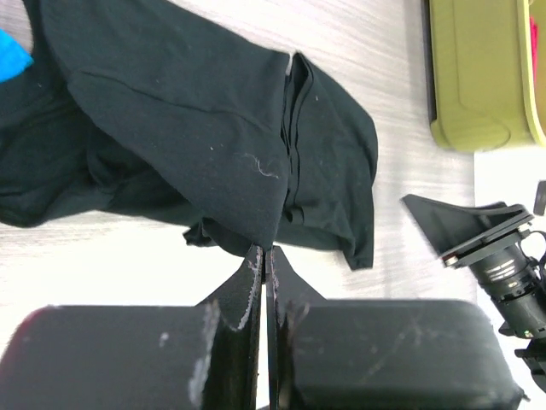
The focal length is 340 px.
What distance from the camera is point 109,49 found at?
0.290m

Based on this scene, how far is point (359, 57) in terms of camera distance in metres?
0.520

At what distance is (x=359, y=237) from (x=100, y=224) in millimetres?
317

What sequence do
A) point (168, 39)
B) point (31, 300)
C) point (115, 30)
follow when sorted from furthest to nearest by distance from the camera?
point (168, 39), point (115, 30), point (31, 300)

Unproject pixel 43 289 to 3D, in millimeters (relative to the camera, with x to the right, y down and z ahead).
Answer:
(-194, 69, 278)

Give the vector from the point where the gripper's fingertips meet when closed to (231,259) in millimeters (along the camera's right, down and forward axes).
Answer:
(-45, 41, 234)

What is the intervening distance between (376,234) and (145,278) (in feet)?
1.175

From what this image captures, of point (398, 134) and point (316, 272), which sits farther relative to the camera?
point (398, 134)

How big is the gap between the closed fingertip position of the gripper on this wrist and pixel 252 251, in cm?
2.4

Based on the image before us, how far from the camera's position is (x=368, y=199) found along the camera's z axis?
470 millimetres

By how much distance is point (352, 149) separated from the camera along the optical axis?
1.489 feet

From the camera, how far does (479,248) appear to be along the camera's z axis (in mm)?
357

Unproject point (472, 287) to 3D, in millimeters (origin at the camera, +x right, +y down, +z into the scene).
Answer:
(430, 174, 719)

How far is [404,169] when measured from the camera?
582 millimetres

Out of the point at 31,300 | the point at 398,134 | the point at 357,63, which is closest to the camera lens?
the point at 31,300

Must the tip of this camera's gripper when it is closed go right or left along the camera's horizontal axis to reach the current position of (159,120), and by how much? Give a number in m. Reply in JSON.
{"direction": "left", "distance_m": 0.097}

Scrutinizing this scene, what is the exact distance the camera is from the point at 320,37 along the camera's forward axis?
0.472 metres

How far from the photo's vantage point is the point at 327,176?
43.4 centimetres

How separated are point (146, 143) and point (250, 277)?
22.0 centimetres

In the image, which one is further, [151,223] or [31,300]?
[151,223]

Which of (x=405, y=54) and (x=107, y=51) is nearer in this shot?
(x=107, y=51)

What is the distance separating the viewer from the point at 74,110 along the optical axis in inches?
11.38

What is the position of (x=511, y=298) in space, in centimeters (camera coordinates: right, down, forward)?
(26.2, 10.1, 36.5)

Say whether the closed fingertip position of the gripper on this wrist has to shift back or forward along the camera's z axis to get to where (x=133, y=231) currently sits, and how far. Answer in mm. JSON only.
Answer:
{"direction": "forward", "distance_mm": 172}

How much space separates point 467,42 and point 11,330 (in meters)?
0.718

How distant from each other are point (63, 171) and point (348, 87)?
0.394 meters

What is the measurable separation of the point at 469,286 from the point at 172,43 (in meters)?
0.729
